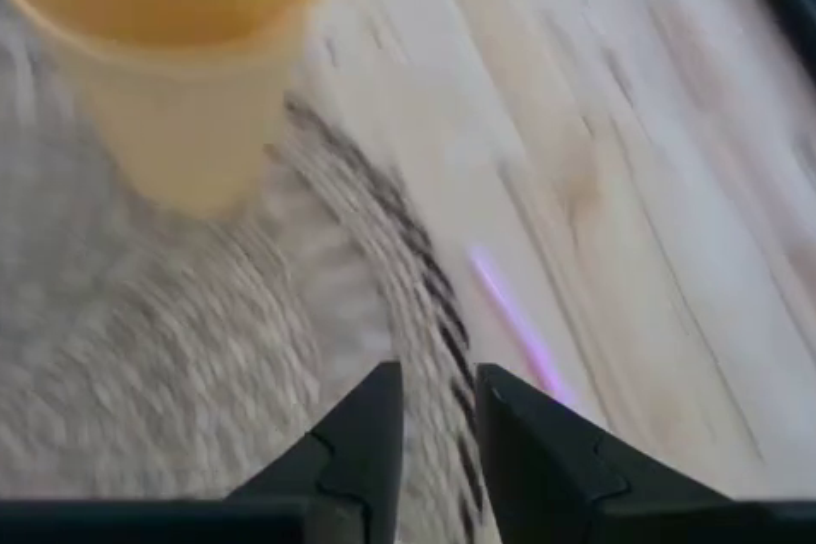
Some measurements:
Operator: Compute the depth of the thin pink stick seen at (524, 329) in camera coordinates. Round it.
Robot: Depth: 25cm.
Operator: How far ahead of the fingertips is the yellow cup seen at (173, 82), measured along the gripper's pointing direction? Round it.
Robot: 5cm in the pointing direction.
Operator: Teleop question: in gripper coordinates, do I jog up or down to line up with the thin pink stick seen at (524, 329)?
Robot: The gripper should go down.
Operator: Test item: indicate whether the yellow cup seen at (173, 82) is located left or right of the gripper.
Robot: The answer is left.
